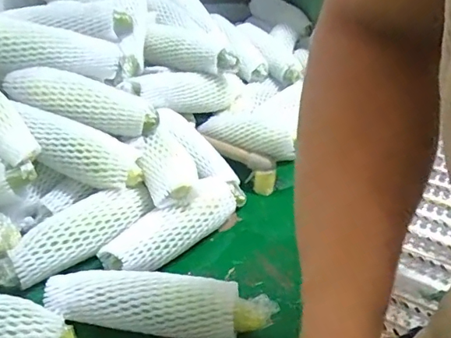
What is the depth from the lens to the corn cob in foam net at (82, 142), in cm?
61.9
